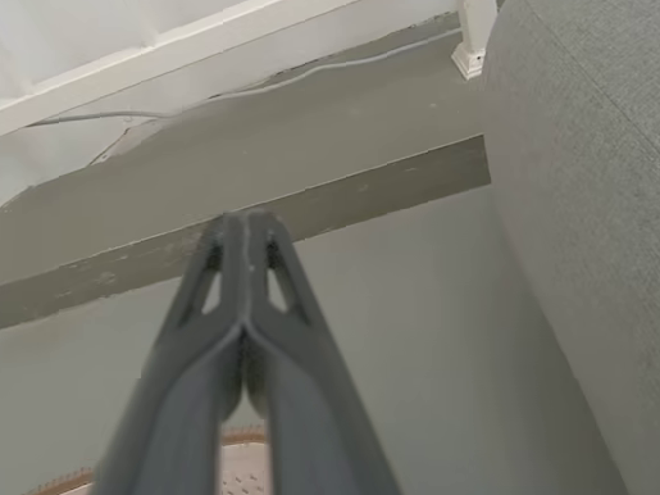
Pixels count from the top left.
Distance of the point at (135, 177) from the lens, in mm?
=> It's about 909 millimetres away.
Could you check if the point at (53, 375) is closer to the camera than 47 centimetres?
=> no
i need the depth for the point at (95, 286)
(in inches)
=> 32.3 inches or so.
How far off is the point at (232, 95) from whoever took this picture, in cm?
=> I'd estimate 101.7 centimetres.
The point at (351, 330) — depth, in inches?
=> It's 26.6 inches away.
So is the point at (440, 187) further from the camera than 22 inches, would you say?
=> yes
